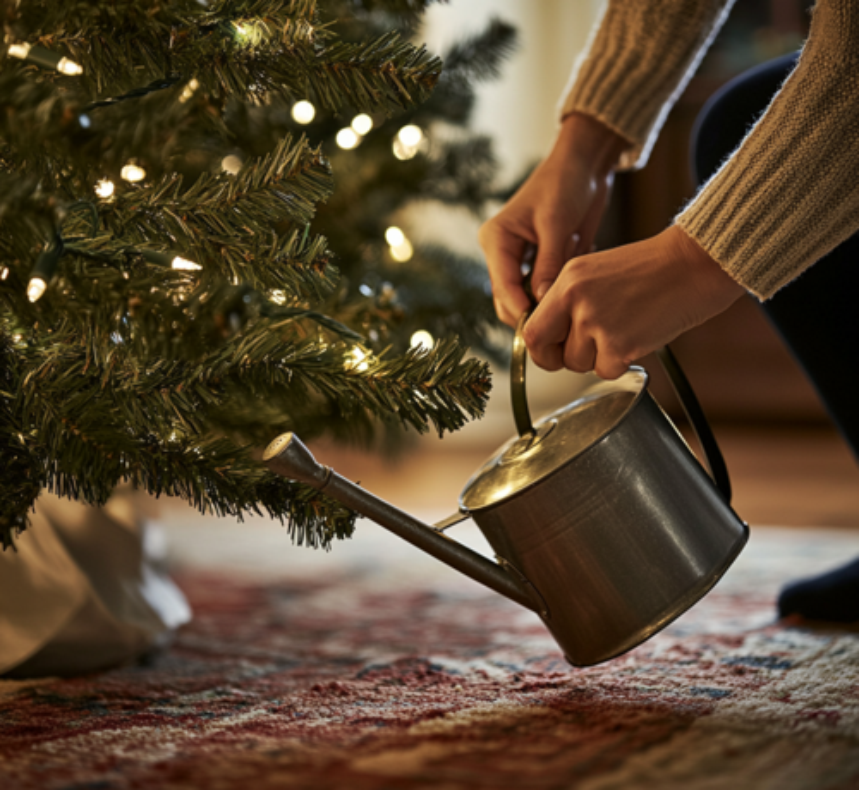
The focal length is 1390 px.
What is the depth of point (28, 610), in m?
1.083
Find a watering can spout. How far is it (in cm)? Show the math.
Location: (397, 522)
Edge pixels: (267, 447), (545, 608)
Size in pixels = √((545 - 267)² + (608 - 447)²) = 321 px
True size ≈ 21.2 cm
Distance = focal length × true size / size in pixels = 1390 × 21.2 / 321 = 91.8 cm
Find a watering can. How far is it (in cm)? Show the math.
Location: (579, 512)
Edge pixels: (267, 464), (748, 529)
Size in pixels = √((748 - 267)² + (529 - 464)²) = 485 px
True size ≈ 33.2 cm
Distance = focal length × true size / size in pixels = 1390 × 33.2 / 485 = 95.2 cm
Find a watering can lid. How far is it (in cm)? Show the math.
Location: (554, 440)
Edge pixels: (461, 507), (646, 375)
Size in pixels = √((646 - 461)² + (507 - 375)²) = 227 px
True size ≈ 16.0 cm
Distance = focal length × true size / size in pixels = 1390 × 16.0 / 227 = 98.0 cm
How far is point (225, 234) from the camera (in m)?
0.932
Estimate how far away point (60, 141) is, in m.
0.844
